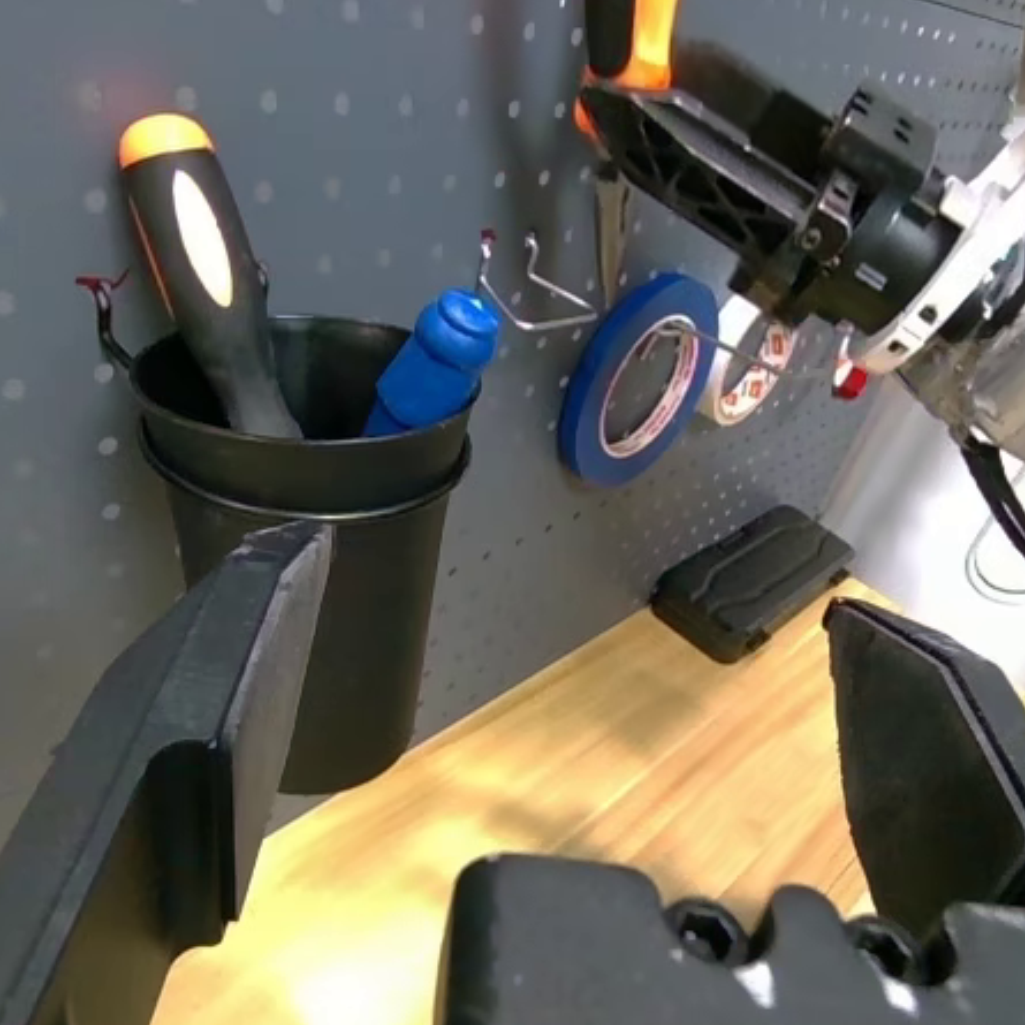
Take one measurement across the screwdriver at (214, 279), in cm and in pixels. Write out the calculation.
Real size ≈ 2.4 cm
Opposite edges: (164, 297), (257, 264)
Apparent size = √((257 - 164)² + (297 - 264)²) = 99 px
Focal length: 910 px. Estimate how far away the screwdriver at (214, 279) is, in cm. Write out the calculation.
Distance = focal length × real size / apparent size = 910 × 2.4 / 99 = 22.1 cm
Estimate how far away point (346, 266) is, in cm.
30.5
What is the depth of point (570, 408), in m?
0.440
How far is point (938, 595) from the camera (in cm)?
108.7
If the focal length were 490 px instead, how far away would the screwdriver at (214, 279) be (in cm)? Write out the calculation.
Distance = focal length × real size / apparent size = 490 × 2.4 / 99 = 11.9 cm
